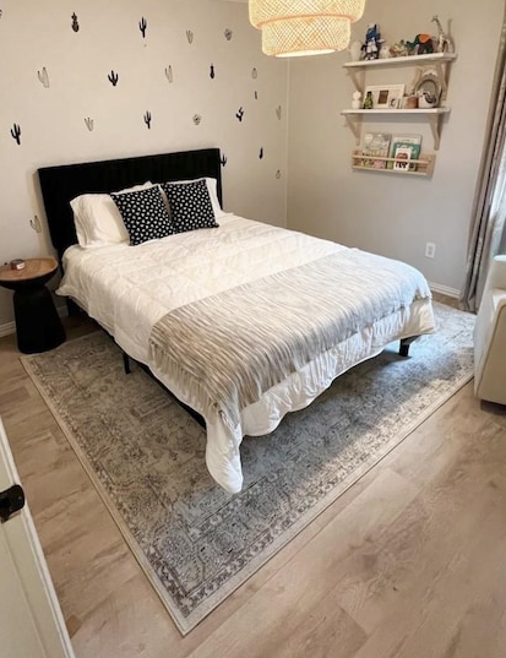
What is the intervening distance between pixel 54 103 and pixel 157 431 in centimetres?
226

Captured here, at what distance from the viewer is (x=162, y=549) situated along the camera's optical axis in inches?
61.7

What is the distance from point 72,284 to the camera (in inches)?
106

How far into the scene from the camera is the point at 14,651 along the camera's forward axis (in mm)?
805

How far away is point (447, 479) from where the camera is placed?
1879 mm

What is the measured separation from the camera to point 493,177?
2791mm

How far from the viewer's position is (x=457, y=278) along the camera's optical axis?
3325mm

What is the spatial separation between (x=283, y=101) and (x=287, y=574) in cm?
380

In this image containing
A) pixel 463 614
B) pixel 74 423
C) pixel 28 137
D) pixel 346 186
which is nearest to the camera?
pixel 463 614

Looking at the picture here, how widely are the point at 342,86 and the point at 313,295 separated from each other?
2400 millimetres

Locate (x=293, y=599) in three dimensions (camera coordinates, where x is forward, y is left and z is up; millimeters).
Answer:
(1461, -117, -853)

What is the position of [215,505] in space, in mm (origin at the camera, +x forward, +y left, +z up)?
(1736, 164, -687)

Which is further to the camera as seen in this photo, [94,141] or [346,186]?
[346,186]

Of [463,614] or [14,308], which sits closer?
[463,614]

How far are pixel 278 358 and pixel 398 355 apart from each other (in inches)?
49.6

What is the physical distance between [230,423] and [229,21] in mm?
3315

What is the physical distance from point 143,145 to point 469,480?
2.95 m

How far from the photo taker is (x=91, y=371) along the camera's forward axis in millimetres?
2483

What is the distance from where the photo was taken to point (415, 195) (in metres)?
3.31

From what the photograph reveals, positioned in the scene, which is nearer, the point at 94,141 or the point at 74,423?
the point at 74,423

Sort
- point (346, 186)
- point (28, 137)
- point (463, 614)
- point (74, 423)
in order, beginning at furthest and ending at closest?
1. point (346, 186)
2. point (28, 137)
3. point (74, 423)
4. point (463, 614)

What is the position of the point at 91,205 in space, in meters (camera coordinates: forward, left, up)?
(2.70, 1.15, 0.88)

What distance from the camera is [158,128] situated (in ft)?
10.0
